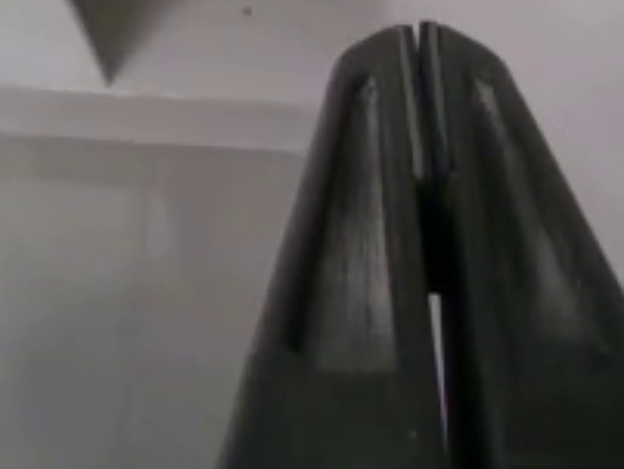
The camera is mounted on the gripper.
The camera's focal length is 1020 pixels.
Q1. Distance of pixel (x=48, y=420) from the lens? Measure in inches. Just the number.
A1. 44.7

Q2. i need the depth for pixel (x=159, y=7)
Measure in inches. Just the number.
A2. 41.6

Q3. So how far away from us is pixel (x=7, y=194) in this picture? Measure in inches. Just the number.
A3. 46.3

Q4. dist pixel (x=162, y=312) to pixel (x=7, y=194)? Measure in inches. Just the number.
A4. 9.0

